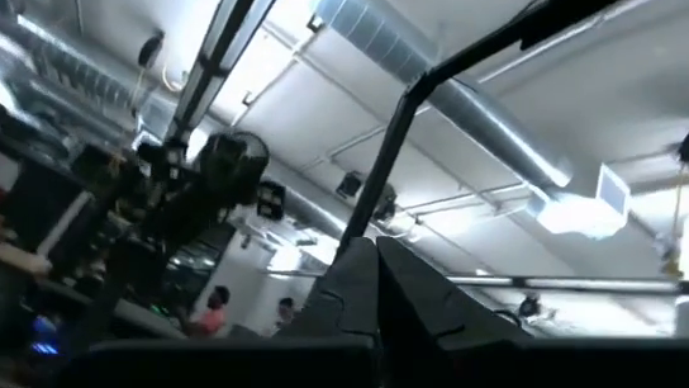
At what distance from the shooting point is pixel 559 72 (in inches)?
96.61

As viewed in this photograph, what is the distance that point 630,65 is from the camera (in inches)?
88.49

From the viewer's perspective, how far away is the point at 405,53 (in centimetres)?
227.2

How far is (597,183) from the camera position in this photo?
9.289 ft

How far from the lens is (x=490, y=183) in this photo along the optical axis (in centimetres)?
379.1

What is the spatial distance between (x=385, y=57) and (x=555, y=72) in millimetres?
1037

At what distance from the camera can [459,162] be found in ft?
12.210

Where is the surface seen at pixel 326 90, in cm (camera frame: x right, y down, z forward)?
(-16.1, -88.4, 349.9)

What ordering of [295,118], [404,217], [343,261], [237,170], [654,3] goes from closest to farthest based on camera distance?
[343,261]
[237,170]
[654,3]
[295,118]
[404,217]

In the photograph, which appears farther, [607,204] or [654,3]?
[607,204]

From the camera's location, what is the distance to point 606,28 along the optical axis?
7.010ft

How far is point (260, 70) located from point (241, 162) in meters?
3.320

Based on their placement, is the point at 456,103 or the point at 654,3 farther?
the point at 456,103

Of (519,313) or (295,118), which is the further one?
(519,313)

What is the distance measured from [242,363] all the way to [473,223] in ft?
15.152

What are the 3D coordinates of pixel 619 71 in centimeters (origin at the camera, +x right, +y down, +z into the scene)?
(153.8, -68.4, 229.8)

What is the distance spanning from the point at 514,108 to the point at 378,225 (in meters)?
2.625

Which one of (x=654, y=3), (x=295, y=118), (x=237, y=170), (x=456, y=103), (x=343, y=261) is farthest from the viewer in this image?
(x=295, y=118)

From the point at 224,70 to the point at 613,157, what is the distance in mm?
2669

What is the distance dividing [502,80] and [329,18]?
1.200m

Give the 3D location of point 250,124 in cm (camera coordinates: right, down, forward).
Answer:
(-103.0, -75.2, 443.6)

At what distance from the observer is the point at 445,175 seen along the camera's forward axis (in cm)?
393.4

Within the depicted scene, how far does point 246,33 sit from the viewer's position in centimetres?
215.7
